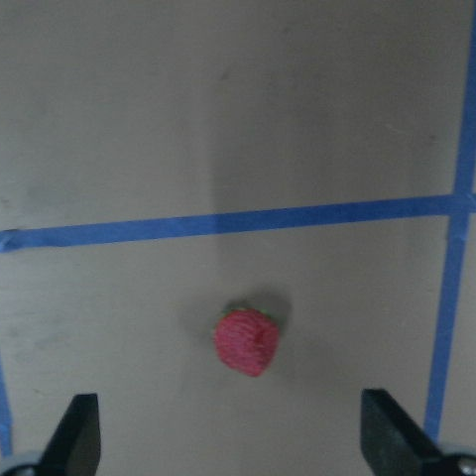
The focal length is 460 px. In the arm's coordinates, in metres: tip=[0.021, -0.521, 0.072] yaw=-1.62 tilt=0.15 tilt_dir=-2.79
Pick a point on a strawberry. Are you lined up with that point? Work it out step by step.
Strawberry: pixel (245, 334)
Going straight down, the gripper lands at: (210, 327)
Error right in the picture ≈ 0.015 m
Error up in the picture ≈ 0.002 m
Picture right, in the arm's axes = (cos(yaw), sin(yaw)) = (cos(-1.62), sin(-1.62)) = (-0.049, -0.999)
Picture up, in the arm's axes = (-sin(yaw), cos(yaw)) = (0.999, -0.049)
Move = error right · picture right + error up · picture up = 0.015 · (-0.049, -0.999) + 0.002 · (0.999, -0.049) = (0.001, -0.015) m
Target = tip + move = (0.021, -0.521) + (0.001, -0.015) = (0.022, -0.536) m
Distance to move = √(0.001² + (-0.015)²) = 0.015 m
Lined up (within 0.02 m)? 0.015 < 0.02, so yes
